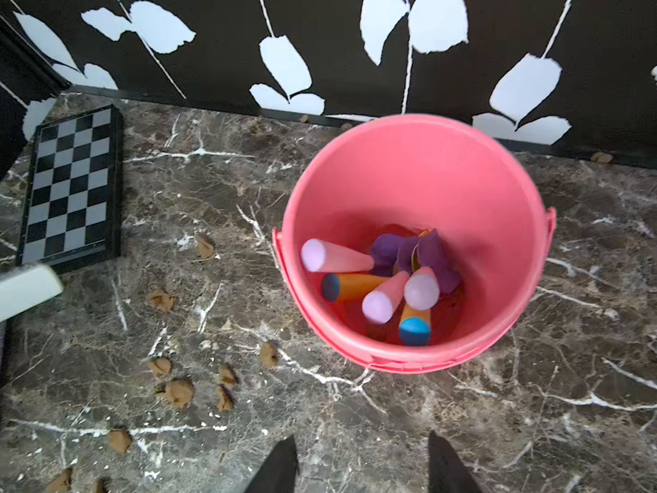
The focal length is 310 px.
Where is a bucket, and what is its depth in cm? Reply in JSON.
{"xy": [396, 152], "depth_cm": 29.7}
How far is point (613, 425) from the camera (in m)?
0.344
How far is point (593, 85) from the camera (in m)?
0.399
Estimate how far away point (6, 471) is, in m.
0.385
